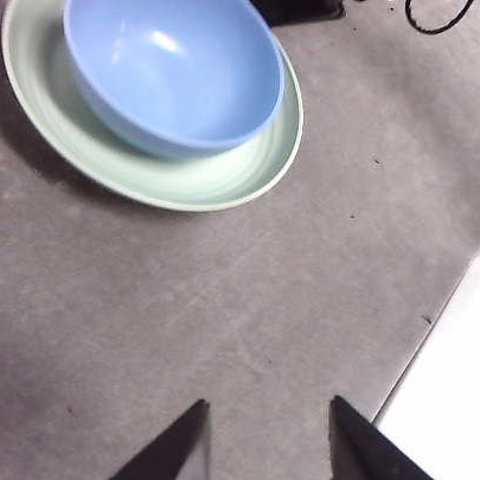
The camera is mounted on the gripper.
What's the sideways correction so the jaws line up with the blue bowl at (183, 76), in inches? Roughly is fine.
=> Something like 3 in left.
Relative to my gripper, is the green plate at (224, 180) on the left or the right?
=> Left, no doubt.
camera view, up or down, to get the fingers pointed at the blue bowl
=> Needs to go up.
